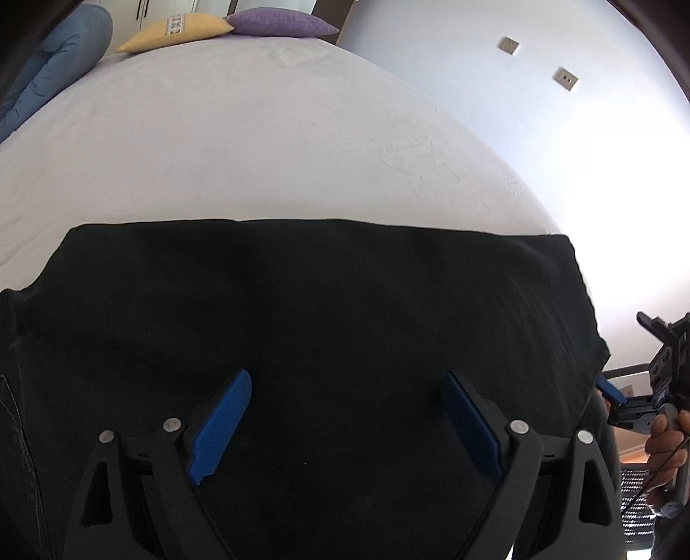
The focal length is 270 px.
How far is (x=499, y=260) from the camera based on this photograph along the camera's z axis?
7.43 inches

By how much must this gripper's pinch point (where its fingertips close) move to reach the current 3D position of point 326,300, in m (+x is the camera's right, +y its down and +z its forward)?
(-0.009, -0.031, 0.010)

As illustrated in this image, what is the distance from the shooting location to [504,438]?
6.4cm

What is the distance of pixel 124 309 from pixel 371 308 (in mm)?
142

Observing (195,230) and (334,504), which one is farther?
(195,230)

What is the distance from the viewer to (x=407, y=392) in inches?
4.95

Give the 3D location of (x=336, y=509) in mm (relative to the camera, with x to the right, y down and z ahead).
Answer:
(-3, 97, 89)

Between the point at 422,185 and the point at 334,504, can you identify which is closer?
the point at 334,504

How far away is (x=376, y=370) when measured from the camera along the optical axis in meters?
0.129

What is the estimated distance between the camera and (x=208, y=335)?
0.119 metres

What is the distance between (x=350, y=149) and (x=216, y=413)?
0.822 feet

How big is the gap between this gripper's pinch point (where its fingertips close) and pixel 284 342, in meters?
0.031

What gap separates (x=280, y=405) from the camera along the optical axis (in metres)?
0.111

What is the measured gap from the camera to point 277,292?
137 mm

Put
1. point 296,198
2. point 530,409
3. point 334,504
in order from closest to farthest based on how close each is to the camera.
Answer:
point 334,504
point 530,409
point 296,198

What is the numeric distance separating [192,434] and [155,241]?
12.7 cm

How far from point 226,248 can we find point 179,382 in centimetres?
8.0

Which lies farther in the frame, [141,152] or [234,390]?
[141,152]

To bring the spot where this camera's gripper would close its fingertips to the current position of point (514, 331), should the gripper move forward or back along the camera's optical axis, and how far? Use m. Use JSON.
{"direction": "forward", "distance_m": 0.029}

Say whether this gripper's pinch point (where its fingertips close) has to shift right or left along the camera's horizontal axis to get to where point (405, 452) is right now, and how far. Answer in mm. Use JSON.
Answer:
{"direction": "right", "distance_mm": 30}

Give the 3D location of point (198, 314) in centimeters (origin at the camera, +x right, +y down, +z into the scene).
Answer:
(-7.5, 1.1, 12.3)

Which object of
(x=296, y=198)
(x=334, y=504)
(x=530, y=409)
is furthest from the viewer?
(x=296, y=198)

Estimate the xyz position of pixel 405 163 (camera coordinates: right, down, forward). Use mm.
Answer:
(65, -137, 252)

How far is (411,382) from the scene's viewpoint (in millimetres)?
129

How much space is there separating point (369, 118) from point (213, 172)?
21.7cm

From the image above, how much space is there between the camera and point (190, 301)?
0.124 m

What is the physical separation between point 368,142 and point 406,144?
5.5cm
